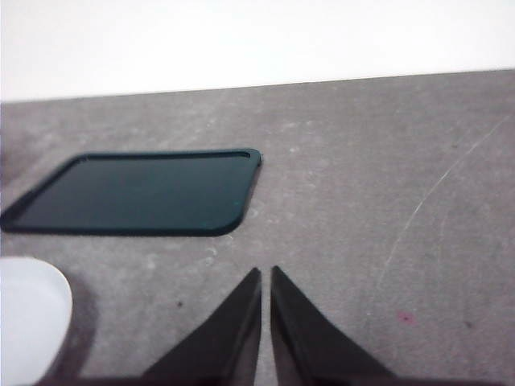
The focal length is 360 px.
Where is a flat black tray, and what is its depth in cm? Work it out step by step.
Position in the image: (138, 193)
Endpoints: (18, 198), (252, 191)
Apparent span = sqrt((252 - 18)^2 + (198 - 191)^2) = 234 px
Actual span ≈ 27.2 cm
Distance = focal length * actual span / apparent span = 360 * 27.2 / 234 = 41.8 cm
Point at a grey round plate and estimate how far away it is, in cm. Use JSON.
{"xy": [29, 318], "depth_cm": 26.9}
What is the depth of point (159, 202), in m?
0.382
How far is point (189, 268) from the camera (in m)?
0.300
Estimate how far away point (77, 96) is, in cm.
75.5
